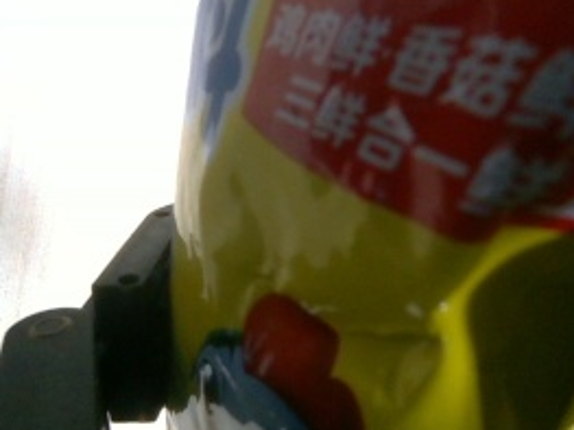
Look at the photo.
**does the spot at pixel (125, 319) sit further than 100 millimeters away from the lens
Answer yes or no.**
no

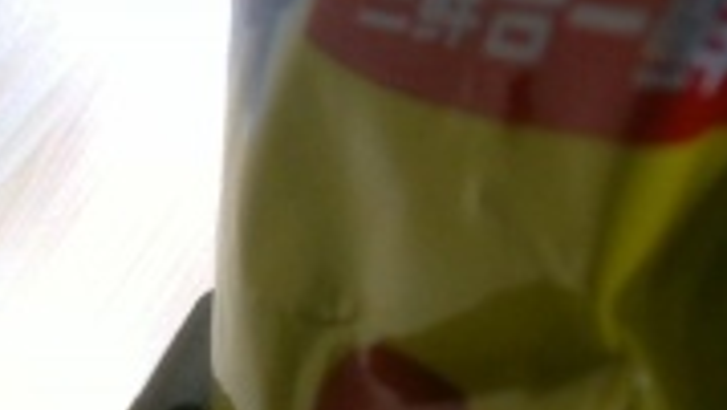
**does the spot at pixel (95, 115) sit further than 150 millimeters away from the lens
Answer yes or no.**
yes

